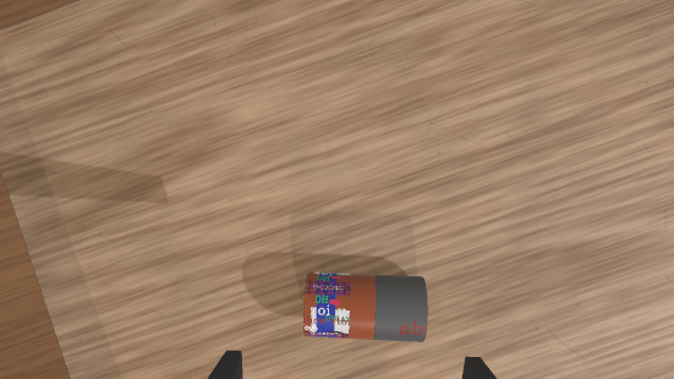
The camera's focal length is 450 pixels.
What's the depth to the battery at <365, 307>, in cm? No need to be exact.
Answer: About 22 centimetres.
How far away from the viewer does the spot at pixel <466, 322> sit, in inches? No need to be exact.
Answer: Somewhere near 10 inches.
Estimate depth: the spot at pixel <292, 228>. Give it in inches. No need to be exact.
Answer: Roughly 10 inches from the viewpoint.
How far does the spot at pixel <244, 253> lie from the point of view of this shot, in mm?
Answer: That's 257 millimetres.
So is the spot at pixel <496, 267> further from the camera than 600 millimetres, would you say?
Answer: no
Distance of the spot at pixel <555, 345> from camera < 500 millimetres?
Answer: yes
